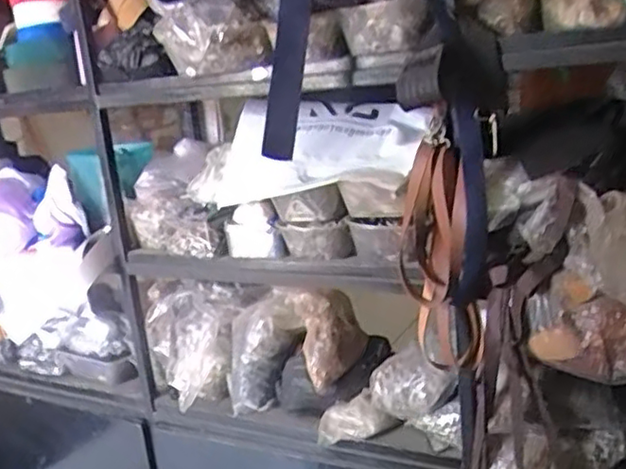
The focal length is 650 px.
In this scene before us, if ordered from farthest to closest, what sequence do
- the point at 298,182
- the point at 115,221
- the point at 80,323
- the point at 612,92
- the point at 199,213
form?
the point at 80,323, the point at 115,221, the point at 199,213, the point at 298,182, the point at 612,92

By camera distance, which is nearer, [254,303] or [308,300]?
[308,300]

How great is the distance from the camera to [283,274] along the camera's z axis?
0.943 m

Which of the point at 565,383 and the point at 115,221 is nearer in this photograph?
the point at 565,383

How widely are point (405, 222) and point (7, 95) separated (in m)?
0.716

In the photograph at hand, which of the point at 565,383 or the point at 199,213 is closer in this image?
the point at 565,383

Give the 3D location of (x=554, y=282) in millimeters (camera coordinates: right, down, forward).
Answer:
(271, 54, 728)

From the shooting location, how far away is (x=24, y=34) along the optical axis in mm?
1078

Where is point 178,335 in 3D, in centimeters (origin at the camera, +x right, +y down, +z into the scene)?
(-22.8, 17.1, 110.1)

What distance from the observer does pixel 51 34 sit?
1.053 metres

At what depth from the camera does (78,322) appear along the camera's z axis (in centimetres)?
121.8

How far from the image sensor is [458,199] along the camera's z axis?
2.435 ft

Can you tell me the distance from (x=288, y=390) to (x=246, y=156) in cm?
38.4

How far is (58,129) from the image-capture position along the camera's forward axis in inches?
45.64

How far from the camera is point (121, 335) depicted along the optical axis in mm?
1189

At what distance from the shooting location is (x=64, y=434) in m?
1.273

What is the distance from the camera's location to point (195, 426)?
111.7 centimetres

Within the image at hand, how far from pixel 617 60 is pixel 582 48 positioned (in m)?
0.047

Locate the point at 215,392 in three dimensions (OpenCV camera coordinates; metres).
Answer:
(-0.166, 0.268, 1.101)

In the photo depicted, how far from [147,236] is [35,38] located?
0.378 meters

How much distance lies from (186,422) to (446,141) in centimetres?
67.9

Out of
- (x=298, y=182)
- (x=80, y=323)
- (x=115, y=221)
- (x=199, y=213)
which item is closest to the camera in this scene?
(x=298, y=182)

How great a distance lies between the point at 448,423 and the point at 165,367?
19.64 inches
